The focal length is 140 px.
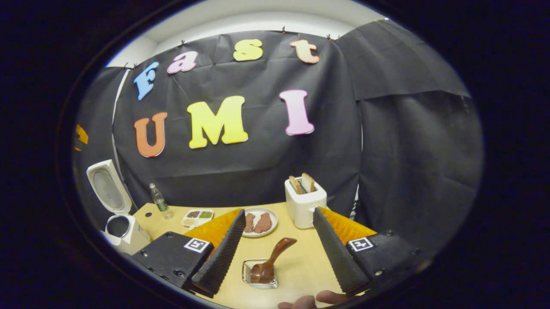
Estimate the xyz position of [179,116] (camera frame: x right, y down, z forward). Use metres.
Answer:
(-0.589, -0.287, 0.657)

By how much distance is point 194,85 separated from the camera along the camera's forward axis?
0.648 metres

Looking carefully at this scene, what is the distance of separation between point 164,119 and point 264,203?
882 millimetres

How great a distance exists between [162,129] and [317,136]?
0.984m

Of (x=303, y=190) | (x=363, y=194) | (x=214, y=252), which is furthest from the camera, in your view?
(x=363, y=194)

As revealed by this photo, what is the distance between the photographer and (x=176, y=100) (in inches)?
24.90

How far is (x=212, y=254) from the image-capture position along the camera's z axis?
62 mm

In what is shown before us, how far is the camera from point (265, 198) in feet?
2.618

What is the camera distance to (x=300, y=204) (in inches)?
16.50

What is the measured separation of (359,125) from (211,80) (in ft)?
3.391

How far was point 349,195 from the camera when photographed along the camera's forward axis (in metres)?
0.866

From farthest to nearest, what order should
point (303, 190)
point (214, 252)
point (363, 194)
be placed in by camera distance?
point (363, 194) → point (303, 190) → point (214, 252)

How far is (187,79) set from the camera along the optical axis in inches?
24.55

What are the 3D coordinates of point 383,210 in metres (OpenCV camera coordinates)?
(0.673, 0.381, 0.601)

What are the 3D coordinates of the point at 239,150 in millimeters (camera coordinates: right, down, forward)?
(-201, -41, 751)

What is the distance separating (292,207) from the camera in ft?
1.522

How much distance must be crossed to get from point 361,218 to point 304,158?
71.3cm

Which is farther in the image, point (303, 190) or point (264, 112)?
point (264, 112)

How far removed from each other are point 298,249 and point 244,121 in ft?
2.419

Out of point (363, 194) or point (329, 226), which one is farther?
point (363, 194)

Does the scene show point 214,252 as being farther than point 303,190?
No

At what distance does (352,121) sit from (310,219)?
29.69 inches

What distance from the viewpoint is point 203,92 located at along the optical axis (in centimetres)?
67.2
